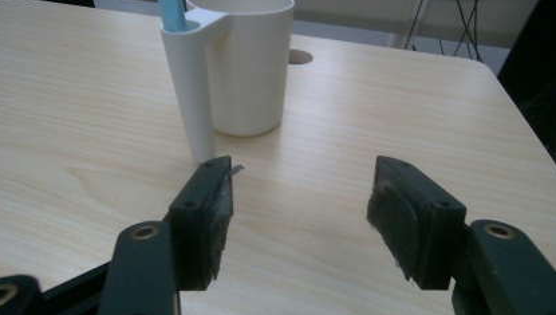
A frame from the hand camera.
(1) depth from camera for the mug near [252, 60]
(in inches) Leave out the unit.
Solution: 7.7
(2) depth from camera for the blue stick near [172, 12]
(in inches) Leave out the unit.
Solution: 5.6
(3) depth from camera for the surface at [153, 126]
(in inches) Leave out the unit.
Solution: 9.9
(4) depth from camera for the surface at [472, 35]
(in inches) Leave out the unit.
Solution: 51.5
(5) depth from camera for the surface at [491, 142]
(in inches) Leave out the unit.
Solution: 10.1
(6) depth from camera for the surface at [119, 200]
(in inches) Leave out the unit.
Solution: 7.5
